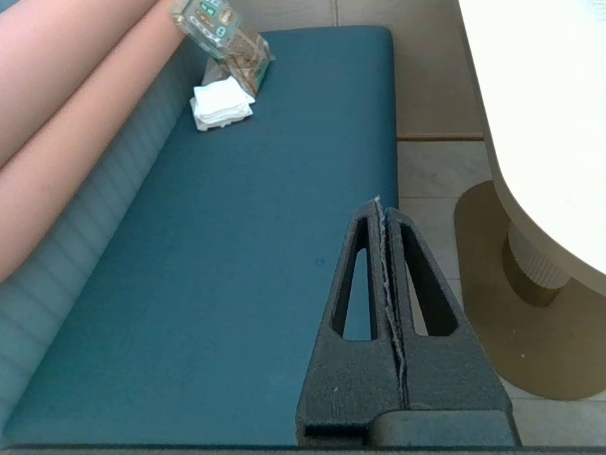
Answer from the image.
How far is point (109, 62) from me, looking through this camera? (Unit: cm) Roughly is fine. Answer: Depth: 77 cm.
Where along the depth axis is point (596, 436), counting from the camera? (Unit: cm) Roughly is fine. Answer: Looks like 85 cm.
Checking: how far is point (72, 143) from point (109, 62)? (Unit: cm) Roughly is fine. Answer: About 19 cm, straight-line.
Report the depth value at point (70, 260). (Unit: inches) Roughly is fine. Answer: Close to 29 in.
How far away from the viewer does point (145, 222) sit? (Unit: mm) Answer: Looks like 821 mm.
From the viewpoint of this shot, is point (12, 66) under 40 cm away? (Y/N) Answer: N
